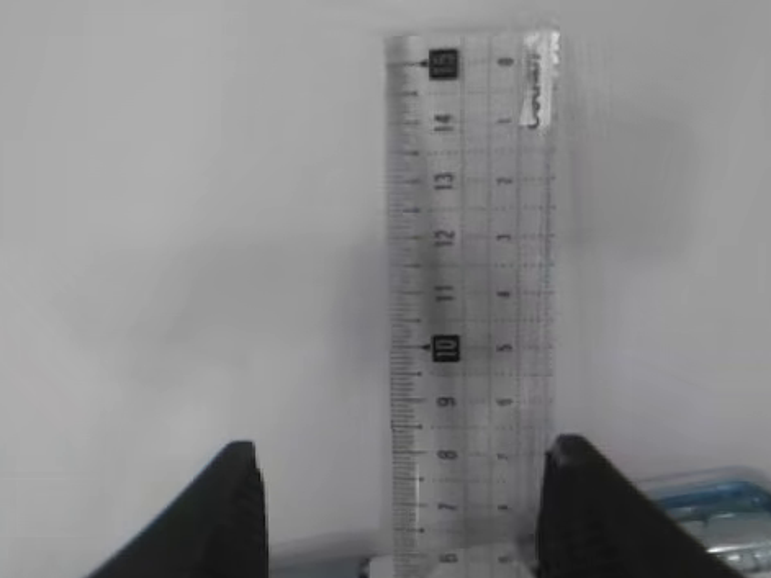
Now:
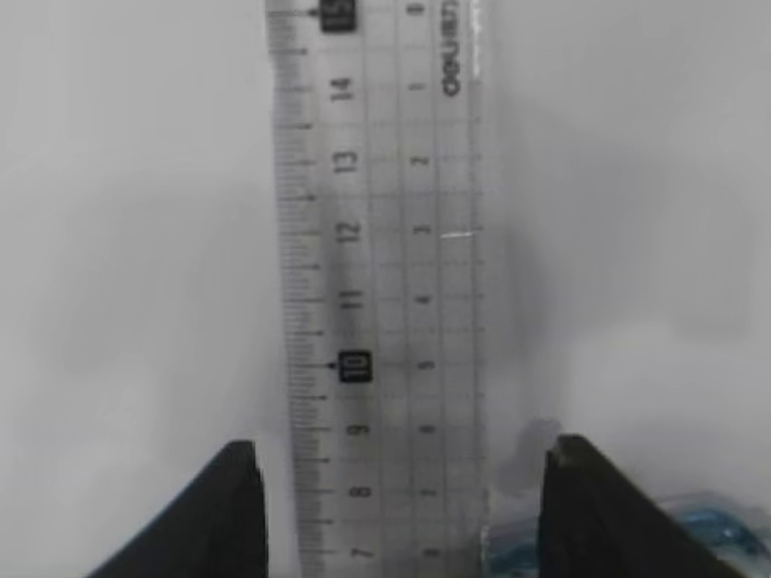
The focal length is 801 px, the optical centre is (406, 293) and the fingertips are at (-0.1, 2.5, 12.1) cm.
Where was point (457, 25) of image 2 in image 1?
[539, 73]
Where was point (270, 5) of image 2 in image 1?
[390, 58]
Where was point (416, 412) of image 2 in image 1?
[495, 387]
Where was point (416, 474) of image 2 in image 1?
[494, 440]
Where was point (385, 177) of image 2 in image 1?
[476, 194]
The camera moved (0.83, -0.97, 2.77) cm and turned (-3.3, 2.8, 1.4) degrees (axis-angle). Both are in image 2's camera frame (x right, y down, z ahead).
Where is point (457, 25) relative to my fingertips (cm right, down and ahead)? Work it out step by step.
In image 1: (539, 73)
Lens distortion: small
Corrected for the turn = (539, 73) rotated by (3.3, -2.8, -1.4) degrees = (495, 21)
Shift in x = 495 − 457 = 38 px
Pixels from centre = 495 − 406 = 89 px
Depth = (focal length × move right − pixels from centre × move ahead) ÷ shift = (801 × 0.83 − 89 × 2.77) ÷ 38 = (664.83 − 246.53) ÷ 38 = 418.3 ÷ 38 = 11.0 cm
Right of the camera = (x − centre x) × depth ÷ focal length = (457 − 406) × 11.0 ÷ 801 = 0.7 cm
Down from the camera = (y − centre y) × depth ÷ focal length = (25 − 293) × 11.0 ÷ 801 = -3.7 cm
Offset = (right, down, depth) − fingertips = (0.7, -3.7, 11.0) − (-0.1, 2.5, 12.1) = (0.8, -6.2, -1.1) cm
Would the fingertips close on that exact spot? no
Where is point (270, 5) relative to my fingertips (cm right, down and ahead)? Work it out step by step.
In image 1: (390, 58)
Lens distortion: small
Corrected for the turn = (390, 58) rotated by (3.3, -2.8, -1.4) degrees = (344, 7)
Shift in x = 344 − 270 = 74 px
Pixels from centre = 344 − 406 = -62 px
Depth = (focal length × move right − pixels from centre × move ahead) ÷ shift = (801 × 0.83 − (-62) × 2.77) ÷ 74 = (664.83 − (-171.74)) ÷ 74 = 836.57 ÷ 74 = 11.3 cm
Right of the camera = (x − centre x) × depth ÷ focal length = (270 − 406) × 11.3 ÷ 801 = -1.9 cm
Down from the camera = (y − centre y) × depth ÷ focal length = (5 − 293) × 11.3 ÷ 801 = -4.1 cm
Offset = (right, down, depth) − fingertips = (-1.9, -4.1, 11.3) − (-0.1, 2.5, 12.1) = (-1.8, -6.6, -0.8) cm
Would the fingertips close on that exact spot? no
